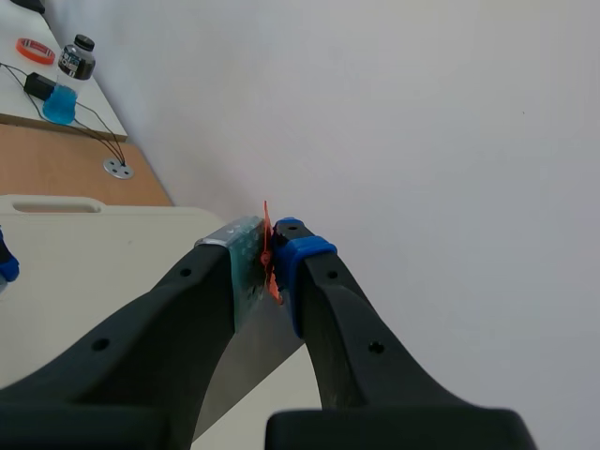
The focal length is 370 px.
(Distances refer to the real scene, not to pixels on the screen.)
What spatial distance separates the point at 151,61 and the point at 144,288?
30.91 inches

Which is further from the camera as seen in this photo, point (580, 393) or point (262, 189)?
point (262, 189)

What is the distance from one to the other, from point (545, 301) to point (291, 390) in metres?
0.380

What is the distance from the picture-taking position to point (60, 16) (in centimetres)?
128.7

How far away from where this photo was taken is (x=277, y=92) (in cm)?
76.4

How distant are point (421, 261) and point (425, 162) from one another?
6.42 inches

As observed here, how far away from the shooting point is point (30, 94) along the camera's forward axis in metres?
0.905

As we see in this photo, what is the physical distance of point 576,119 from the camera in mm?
489

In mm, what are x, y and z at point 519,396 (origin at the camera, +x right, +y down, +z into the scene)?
(318, 258, 539)

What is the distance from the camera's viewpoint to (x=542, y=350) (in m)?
0.522

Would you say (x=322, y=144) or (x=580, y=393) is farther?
(x=322, y=144)

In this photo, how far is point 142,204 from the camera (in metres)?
0.893

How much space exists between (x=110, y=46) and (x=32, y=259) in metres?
0.975

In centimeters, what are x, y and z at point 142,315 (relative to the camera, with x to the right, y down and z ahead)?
(-3.1, 1.8, 7.0)

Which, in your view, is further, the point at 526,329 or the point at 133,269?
the point at 526,329

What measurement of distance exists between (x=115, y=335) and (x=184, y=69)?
3.257 feet

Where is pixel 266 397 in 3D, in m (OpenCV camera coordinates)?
(-0.049, 0.219, 0.458)

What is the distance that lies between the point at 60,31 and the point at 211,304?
1630 mm

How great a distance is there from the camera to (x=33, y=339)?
1.136 ft

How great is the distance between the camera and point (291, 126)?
749mm

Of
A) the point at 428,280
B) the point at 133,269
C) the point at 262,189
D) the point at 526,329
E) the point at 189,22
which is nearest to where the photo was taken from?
the point at 133,269

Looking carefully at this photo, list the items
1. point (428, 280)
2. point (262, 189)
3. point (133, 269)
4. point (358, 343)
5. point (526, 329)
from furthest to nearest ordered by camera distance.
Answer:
point (262, 189), point (428, 280), point (526, 329), point (133, 269), point (358, 343)

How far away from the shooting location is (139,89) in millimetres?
1039
